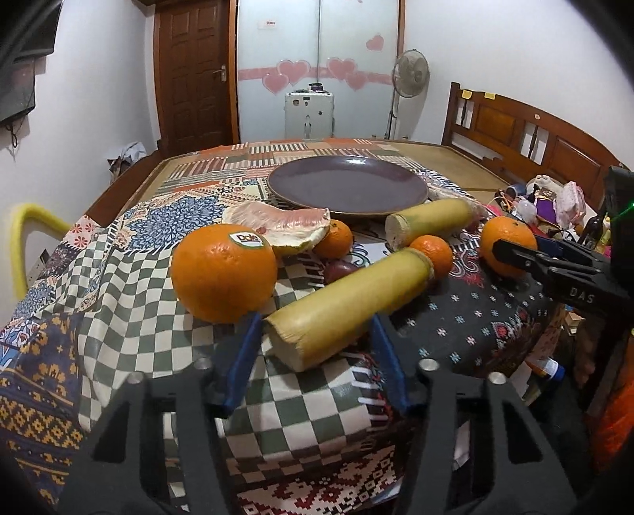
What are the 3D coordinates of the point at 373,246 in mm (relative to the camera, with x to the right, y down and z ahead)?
(50, -8, 215)

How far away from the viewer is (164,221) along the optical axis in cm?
25.5

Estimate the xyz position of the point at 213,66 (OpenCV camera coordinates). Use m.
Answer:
(-1.084, -1.966, 1.785)

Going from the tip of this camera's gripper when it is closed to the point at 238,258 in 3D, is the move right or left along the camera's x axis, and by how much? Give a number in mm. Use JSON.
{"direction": "left", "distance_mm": 41}

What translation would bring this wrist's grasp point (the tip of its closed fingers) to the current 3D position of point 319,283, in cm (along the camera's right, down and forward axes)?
(0.2, -1.5, 4.8)

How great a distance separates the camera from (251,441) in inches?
3.64

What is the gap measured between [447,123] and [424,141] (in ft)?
1.220

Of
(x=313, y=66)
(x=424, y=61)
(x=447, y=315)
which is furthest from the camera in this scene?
(x=313, y=66)

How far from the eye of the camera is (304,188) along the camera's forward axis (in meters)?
0.286

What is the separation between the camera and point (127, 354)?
11.7cm

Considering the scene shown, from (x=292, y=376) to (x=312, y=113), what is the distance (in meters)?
1.828

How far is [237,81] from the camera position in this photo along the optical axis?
1.567m

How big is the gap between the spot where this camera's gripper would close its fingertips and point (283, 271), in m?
0.067

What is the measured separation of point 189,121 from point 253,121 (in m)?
0.928

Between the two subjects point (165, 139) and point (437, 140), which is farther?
point (165, 139)

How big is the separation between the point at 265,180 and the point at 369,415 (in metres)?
0.322

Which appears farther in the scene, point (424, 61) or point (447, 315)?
point (424, 61)

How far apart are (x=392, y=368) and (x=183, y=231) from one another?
244 mm

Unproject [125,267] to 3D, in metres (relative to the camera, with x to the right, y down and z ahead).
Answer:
(-0.187, 0.012, 0.181)

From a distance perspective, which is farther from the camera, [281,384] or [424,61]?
[424,61]

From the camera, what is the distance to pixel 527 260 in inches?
5.32

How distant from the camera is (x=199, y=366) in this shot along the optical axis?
7.0 centimetres

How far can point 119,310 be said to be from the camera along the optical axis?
0.455ft

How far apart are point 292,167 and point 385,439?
328 mm

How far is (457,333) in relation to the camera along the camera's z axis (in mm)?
137

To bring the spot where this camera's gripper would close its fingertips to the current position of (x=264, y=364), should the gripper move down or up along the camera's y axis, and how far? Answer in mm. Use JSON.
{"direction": "down", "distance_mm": 26}

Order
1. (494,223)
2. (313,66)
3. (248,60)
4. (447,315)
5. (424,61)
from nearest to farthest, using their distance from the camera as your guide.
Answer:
(447,315)
(494,223)
(424,61)
(248,60)
(313,66)
